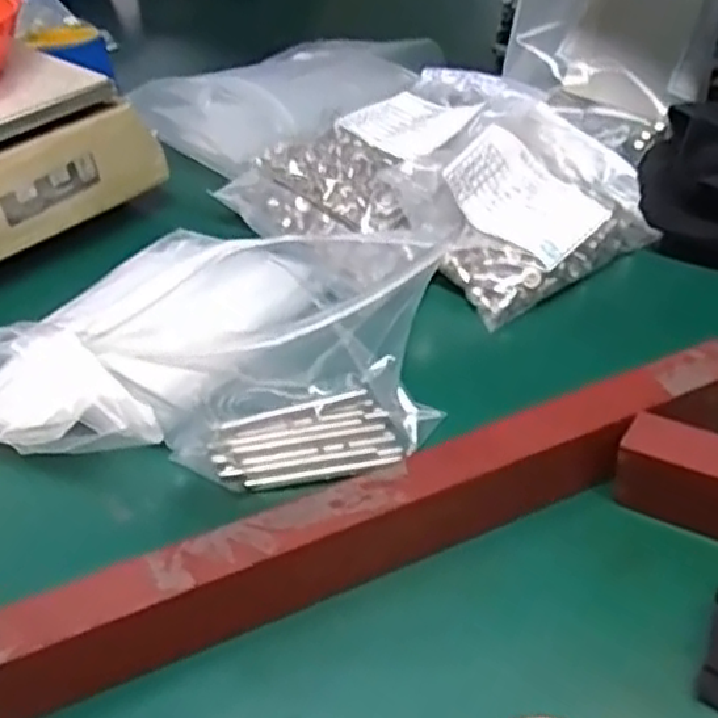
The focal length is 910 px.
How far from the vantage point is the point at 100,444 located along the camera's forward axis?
18.73 inches

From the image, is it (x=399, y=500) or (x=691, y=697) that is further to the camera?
(x=399, y=500)

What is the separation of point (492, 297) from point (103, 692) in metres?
0.31

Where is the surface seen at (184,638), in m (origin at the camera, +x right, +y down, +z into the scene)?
(-0.071, 0.113, 0.374)

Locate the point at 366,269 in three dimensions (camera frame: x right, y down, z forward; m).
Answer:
(0.005, -0.057, 0.579)

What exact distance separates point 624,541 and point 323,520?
0.13 m

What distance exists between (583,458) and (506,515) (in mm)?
44

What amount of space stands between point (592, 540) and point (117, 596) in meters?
0.20

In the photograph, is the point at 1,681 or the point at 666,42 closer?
the point at 1,681

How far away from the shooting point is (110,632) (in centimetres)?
35.9

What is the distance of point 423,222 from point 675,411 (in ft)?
0.72

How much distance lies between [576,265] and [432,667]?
285 mm

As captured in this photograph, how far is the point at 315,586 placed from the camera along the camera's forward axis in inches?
15.33

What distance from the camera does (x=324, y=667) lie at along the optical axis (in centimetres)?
36.9

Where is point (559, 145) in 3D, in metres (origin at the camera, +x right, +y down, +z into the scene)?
(0.138, -0.147, 0.626)

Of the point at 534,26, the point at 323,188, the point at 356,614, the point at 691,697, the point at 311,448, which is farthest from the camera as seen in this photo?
the point at 534,26

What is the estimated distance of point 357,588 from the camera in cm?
39.7

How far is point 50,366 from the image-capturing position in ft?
1.64

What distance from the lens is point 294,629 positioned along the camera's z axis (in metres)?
0.38

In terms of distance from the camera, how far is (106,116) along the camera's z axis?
64.9 cm

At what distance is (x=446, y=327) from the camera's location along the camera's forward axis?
23.12 inches

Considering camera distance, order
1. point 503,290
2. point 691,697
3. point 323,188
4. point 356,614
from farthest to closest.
point 323,188
point 503,290
point 356,614
point 691,697

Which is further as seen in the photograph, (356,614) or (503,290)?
(503,290)
